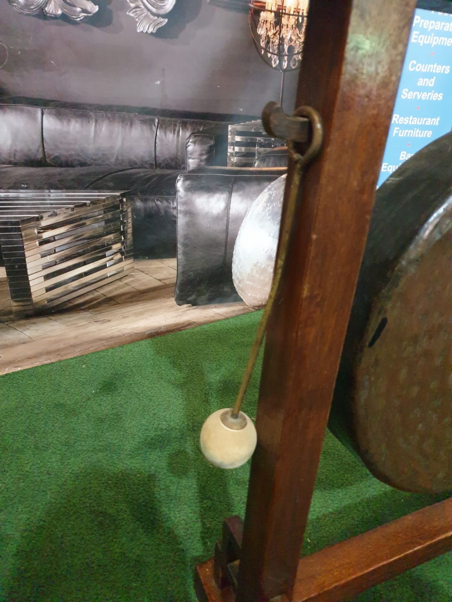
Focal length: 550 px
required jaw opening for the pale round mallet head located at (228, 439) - 7.1 centimeters
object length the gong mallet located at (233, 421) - 43.3 centimeters
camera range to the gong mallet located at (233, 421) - 66.0 centimeters
